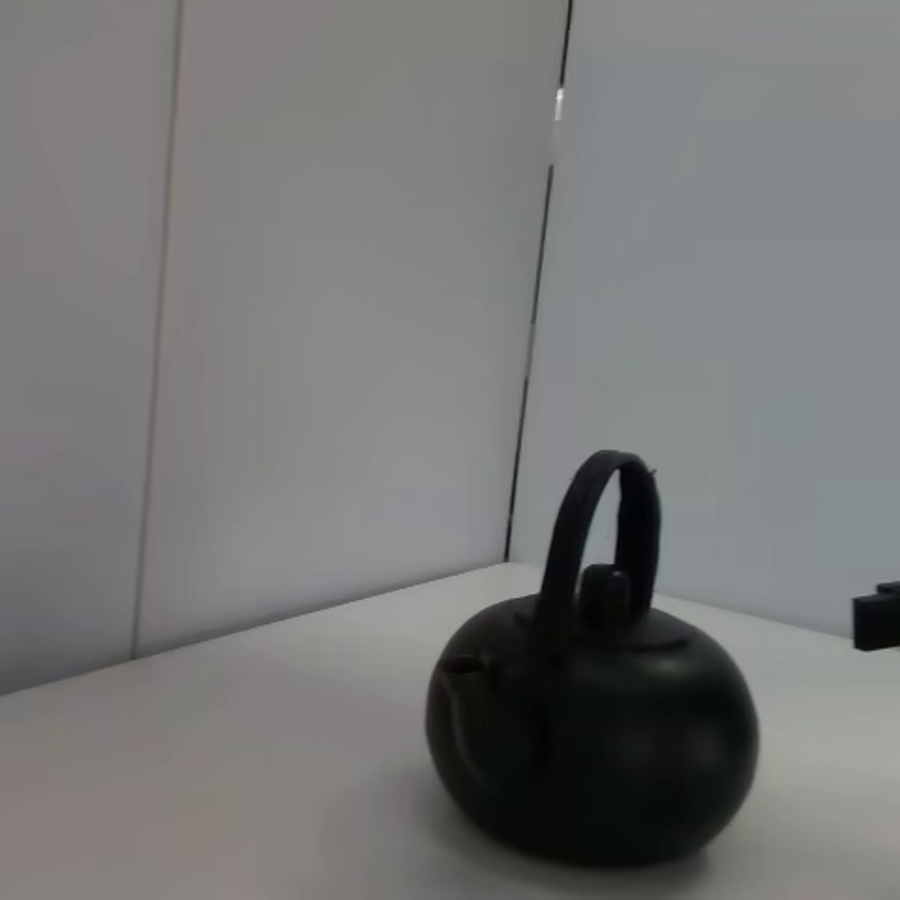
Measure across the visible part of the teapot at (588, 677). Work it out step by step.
True size ≈ 11.8 cm
Edges: (430, 749), (697, 629)
Apparent size = sqrt((697 - 430)^2 + (749 - 629)^2) = 293 px
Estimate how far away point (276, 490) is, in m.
0.718
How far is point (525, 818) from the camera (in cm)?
42.4
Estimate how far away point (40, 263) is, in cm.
54.7
